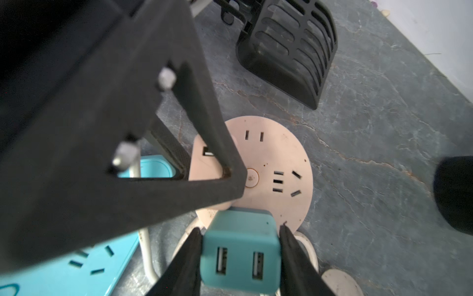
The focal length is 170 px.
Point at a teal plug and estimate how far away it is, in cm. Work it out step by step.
Pixel: (240, 238)
Edges: (202, 246), (280, 253)
Apparent size = sqrt((280 - 202)^2 + (253 - 246)^2) = 78 px
True size ≈ 3.8 cm
Distance from the camera = focal length * true size / apparent size = 170 * 3.8 / 78 = 8.3 cm
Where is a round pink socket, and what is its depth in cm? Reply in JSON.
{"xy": [278, 153], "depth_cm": 12.9}
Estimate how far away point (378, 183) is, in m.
0.200
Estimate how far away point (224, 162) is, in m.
0.083
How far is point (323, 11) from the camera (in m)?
0.184
